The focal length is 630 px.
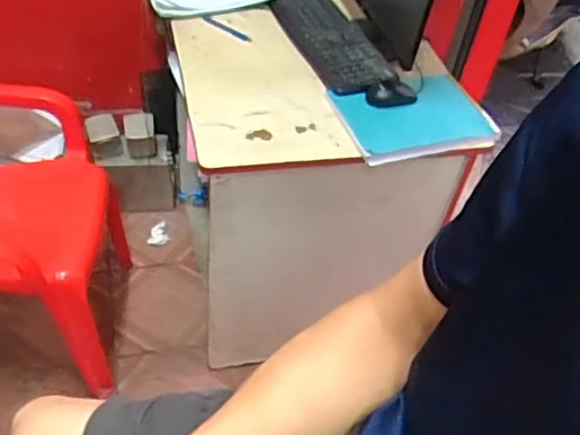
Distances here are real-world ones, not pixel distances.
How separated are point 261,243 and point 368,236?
243mm

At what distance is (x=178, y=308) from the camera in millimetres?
1862

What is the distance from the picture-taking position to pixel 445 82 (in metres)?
1.366

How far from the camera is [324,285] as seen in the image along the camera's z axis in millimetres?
1483

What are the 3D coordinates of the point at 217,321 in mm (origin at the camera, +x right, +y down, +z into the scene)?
(-173, 249, 1502)

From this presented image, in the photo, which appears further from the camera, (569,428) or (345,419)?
(345,419)

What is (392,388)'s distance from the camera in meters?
0.439

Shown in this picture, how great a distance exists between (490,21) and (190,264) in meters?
1.146

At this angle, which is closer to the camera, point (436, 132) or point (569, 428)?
point (569, 428)

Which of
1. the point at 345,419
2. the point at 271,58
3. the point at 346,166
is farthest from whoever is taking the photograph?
the point at 271,58

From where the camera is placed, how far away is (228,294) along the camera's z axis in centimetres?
144.2

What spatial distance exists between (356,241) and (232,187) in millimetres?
355

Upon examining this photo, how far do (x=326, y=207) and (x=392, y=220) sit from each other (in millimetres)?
174

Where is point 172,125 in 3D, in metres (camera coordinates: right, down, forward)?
(-0.363, -0.284, 1.937)

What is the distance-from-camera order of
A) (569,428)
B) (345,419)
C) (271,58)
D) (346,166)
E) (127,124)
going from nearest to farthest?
(569,428)
(345,419)
(346,166)
(271,58)
(127,124)

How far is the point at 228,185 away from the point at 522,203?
2.938 ft

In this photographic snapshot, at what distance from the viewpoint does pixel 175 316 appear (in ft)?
6.057

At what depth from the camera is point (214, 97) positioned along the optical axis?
1.240 metres

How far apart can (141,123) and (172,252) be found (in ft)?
1.344

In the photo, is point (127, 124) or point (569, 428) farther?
point (127, 124)

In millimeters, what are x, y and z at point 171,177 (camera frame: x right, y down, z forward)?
(-378, -128, 1999)

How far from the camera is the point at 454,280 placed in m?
0.368

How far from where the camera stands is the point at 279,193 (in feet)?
4.048
